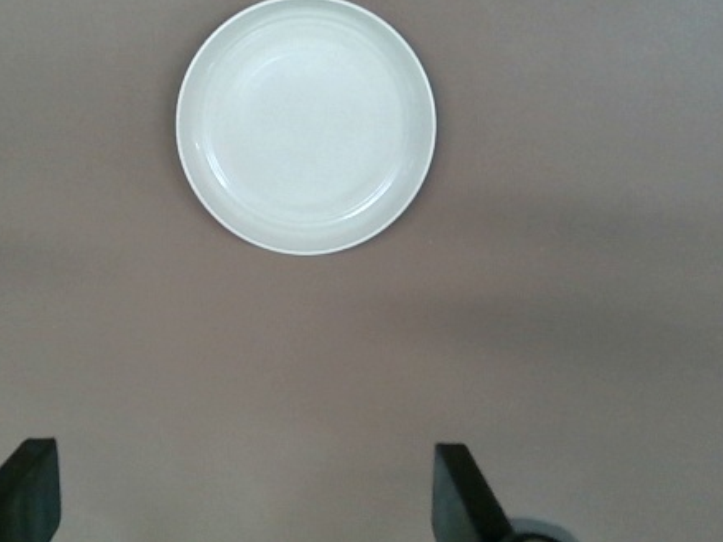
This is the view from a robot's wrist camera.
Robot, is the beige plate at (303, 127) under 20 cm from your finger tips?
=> No.
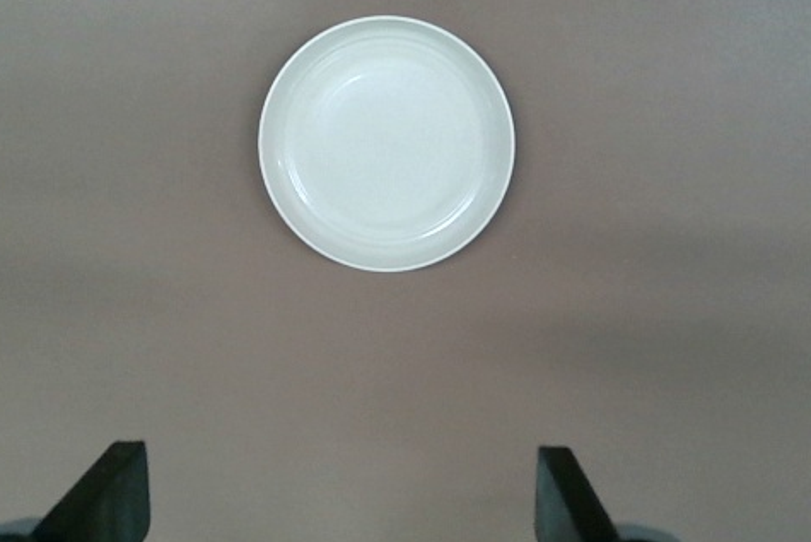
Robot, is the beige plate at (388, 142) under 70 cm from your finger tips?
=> Yes.
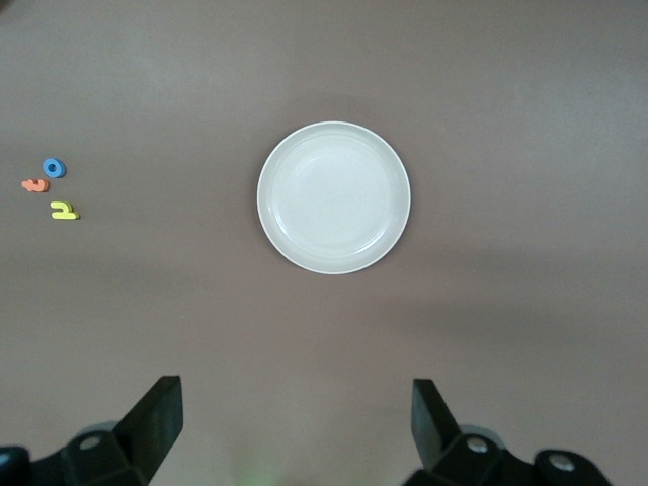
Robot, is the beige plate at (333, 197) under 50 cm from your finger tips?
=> Yes.
